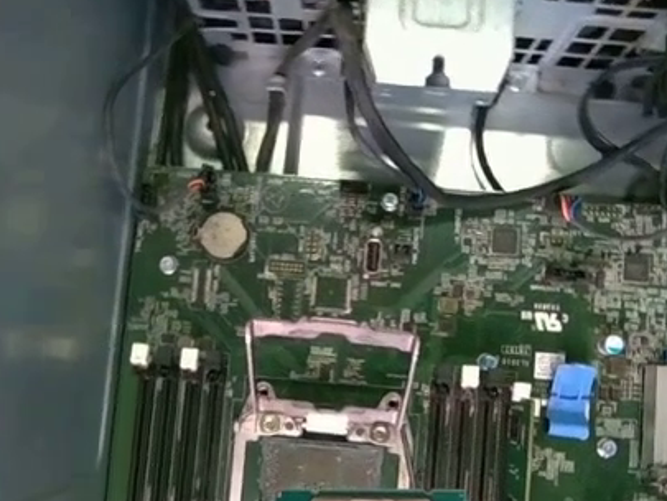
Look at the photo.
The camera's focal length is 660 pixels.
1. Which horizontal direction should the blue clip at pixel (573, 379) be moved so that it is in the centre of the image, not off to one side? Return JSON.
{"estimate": "left"}
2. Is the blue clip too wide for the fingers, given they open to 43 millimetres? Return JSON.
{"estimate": false}
